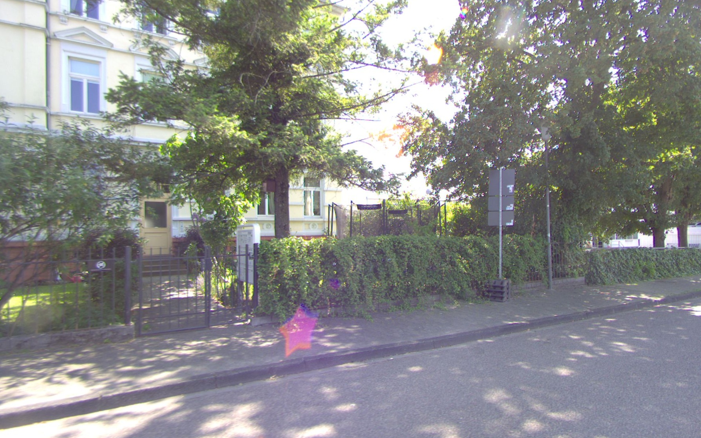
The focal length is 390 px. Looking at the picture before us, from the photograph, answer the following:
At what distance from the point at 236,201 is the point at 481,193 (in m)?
7.87

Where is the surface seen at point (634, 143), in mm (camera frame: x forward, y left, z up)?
(10111, -7569, 1921)

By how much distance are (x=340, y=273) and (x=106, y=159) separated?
14.5ft

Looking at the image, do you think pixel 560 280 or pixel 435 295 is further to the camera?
pixel 560 280

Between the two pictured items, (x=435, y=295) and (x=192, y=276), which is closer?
(x=435, y=295)

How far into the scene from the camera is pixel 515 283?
9.71 m

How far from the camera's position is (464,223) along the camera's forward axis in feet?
47.4

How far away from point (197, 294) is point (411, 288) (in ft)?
19.9

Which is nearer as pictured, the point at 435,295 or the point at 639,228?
the point at 435,295

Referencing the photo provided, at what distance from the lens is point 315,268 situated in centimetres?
676

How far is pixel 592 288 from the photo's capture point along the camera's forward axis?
1016 cm

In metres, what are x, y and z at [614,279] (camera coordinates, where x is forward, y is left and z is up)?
(11.92, -8.34, -1.82)

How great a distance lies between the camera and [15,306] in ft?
30.5

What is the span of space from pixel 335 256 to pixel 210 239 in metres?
4.10

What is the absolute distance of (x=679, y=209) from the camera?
48.3ft

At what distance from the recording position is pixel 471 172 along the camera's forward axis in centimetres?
1054

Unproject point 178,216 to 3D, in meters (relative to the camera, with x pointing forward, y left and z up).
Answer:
(16.62, 7.33, 0.09)

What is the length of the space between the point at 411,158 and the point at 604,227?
9.30 metres

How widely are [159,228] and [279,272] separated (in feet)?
39.6

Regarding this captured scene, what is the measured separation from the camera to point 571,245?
1139 centimetres

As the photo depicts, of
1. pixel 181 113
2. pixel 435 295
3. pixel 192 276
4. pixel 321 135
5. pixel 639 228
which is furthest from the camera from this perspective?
pixel 639 228

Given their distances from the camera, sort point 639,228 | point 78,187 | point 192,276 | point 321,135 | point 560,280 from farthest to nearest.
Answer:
1. point 639,228
2. point 192,276
3. point 560,280
4. point 321,135
5. point 78,187

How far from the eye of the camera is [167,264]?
609 inches
